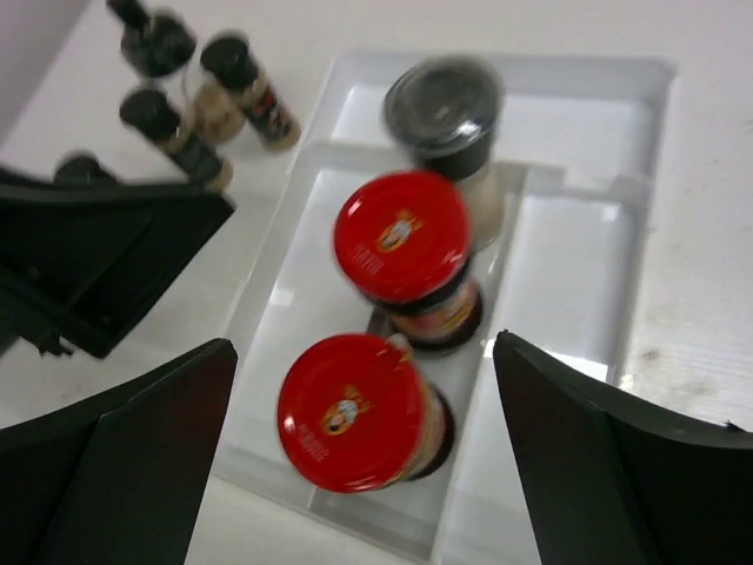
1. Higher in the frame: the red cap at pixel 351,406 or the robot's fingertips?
The robot's fingertips
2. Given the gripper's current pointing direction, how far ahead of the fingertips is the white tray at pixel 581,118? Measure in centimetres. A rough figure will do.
26 cm
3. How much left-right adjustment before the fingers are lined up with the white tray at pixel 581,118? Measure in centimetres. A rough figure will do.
Right 17 cm
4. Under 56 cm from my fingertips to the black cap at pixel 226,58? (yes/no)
Yes
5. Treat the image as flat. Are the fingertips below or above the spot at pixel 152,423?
Above
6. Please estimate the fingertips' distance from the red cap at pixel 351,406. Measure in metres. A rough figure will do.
0.05 m
